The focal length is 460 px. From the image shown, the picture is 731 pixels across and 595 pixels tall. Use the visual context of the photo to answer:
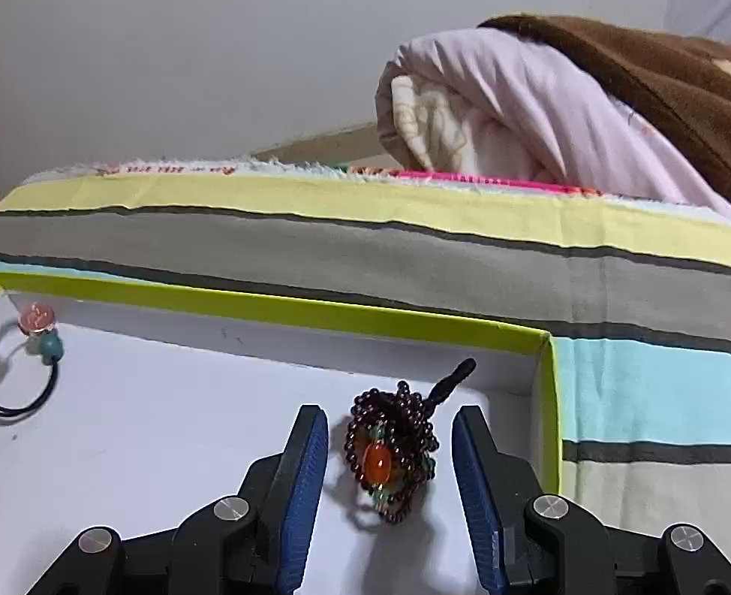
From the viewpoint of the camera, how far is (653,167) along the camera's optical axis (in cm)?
29.2

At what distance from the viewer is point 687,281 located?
0.180 meters

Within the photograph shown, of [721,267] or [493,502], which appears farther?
[721,267]

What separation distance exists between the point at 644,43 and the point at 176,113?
41.30 inches

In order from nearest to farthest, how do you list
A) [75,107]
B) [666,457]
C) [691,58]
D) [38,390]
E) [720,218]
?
[666,457] < [38,390] < [720,218] < [691,58] < [75,107]

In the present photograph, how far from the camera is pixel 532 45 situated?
1.349 ft

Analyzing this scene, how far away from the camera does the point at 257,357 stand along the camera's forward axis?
0.179 metres

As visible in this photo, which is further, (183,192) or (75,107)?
(75,107)

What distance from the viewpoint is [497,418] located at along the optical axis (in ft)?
0.493

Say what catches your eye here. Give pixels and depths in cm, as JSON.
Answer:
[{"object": "striped sheet", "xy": [314, 244], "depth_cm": 22.4}, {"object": "orange stone", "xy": [376, 461], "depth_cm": 12.4}]

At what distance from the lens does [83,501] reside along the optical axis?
0.458ft

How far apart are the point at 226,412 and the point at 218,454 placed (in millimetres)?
17

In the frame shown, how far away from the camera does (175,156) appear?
1130mm

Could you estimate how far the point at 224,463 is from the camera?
15.0 cm

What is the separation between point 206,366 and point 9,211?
30.1cm

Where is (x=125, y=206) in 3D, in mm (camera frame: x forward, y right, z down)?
(275, -160, -60)

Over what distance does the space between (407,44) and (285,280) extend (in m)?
0.430

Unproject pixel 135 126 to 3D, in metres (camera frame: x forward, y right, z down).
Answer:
(1.037, -0.600, -0.443)
